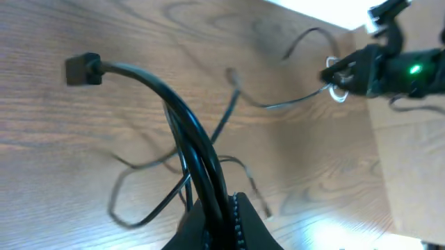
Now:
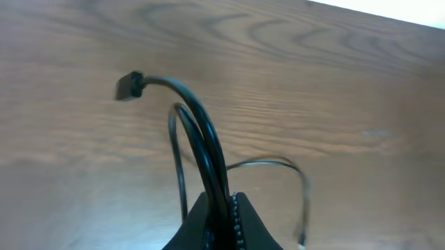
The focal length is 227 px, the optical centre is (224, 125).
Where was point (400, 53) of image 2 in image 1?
[295, 37]
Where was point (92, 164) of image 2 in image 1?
out of view
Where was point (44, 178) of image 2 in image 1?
out of view
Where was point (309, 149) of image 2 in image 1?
[228, 122]
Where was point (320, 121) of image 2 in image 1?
[236, 96]
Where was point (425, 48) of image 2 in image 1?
[313, 34]
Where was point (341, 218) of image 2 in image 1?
[258, 177]
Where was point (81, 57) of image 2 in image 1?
out of view
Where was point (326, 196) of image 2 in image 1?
[245, 160]
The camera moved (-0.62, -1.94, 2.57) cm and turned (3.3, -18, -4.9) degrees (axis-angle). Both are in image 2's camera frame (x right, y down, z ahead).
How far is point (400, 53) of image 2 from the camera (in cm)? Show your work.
Same point in image 1: (295, 37)
Lens distortion: small
With the camera's turn undone = (295, 37) rotated by (-3.3, 18, 4.9) degrees = (391, 49)
Disparity in x = 391 - 400 = -9 px, too small to triangulate
Depth ≈ 57.4 cm
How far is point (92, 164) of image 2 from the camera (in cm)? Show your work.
Same point in image 1: out of view, so can't triangulate
Depth ≈ 32.5 cm
